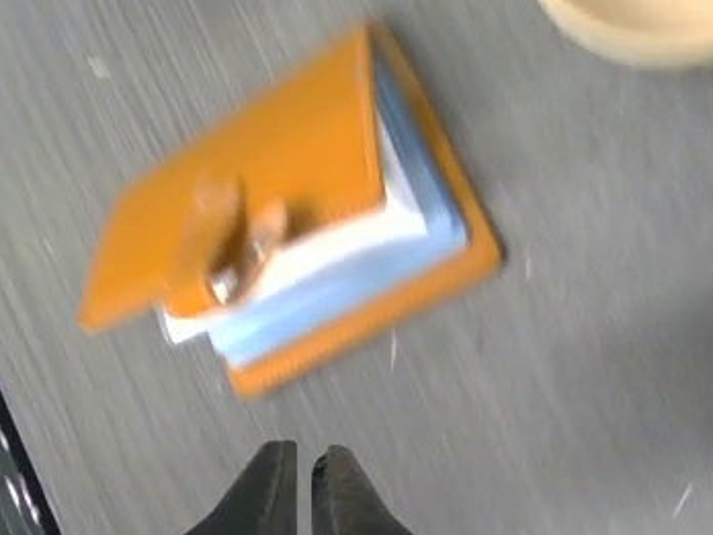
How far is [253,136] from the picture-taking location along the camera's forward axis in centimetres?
26.6

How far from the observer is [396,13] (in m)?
0.271

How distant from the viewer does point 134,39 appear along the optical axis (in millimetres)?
316

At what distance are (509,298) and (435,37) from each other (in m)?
0.079

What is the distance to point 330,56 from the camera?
0.268m

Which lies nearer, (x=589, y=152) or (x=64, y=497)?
(x=589, y=152)

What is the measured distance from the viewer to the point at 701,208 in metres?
0.238

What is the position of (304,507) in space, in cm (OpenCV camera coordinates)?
(-1.8, 8.3, 30.0)

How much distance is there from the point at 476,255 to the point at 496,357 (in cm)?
3.2

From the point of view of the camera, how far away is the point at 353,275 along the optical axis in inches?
10.90

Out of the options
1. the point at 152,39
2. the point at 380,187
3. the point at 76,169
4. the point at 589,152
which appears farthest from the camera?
the point at 76,169

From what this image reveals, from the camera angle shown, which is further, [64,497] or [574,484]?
[64,497]

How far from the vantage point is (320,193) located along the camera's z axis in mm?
230

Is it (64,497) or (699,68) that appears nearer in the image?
(699,68)

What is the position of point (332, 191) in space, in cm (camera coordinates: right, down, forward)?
(-0.6, -1.9, 22.9)

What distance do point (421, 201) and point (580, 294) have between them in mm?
53

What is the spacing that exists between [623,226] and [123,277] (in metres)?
0.142

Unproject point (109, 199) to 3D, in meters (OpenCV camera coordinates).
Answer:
(-0.091, -0.025, 0.328)

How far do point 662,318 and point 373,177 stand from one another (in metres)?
0.089

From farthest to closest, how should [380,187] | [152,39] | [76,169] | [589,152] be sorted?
[76,169], [152,39], [589,152], [380,187]

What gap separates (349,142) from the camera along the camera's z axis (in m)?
0.233

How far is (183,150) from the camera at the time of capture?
297mm

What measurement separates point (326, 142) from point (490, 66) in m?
0.057
